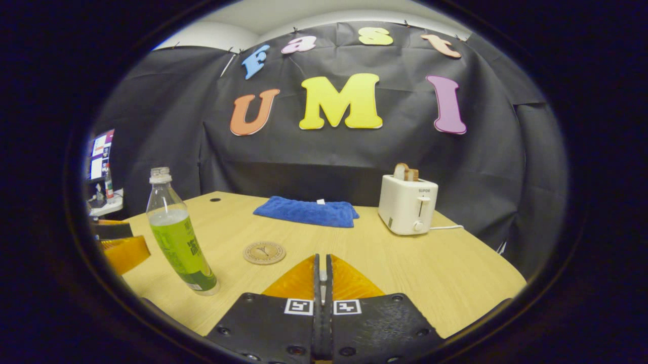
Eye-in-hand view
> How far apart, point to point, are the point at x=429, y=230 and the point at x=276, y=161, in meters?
I get 0.732 meters.
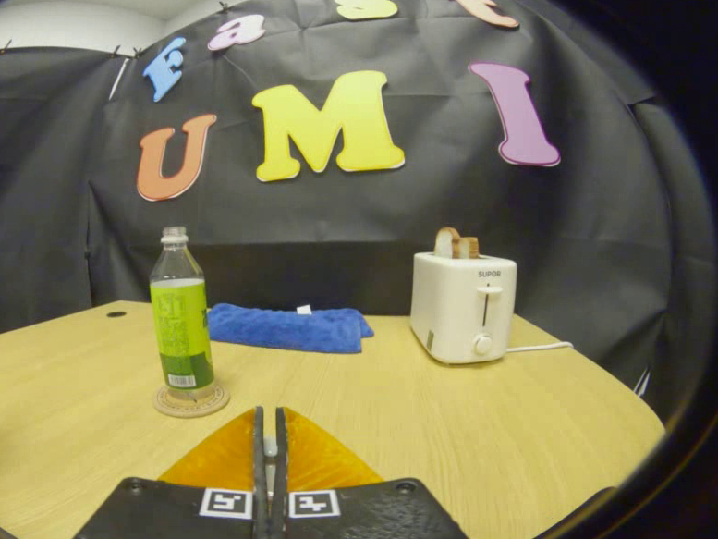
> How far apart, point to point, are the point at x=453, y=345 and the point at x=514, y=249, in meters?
I get 0.351 meters.
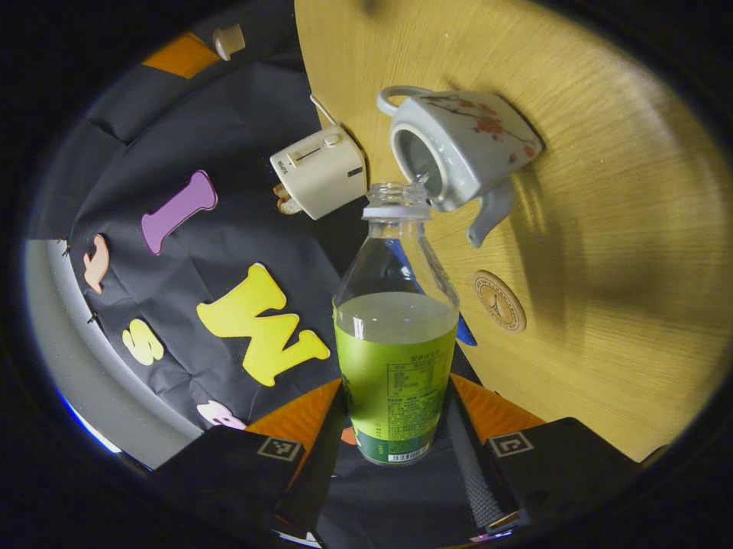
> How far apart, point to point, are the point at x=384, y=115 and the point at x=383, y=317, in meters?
I get 0.326 meters.
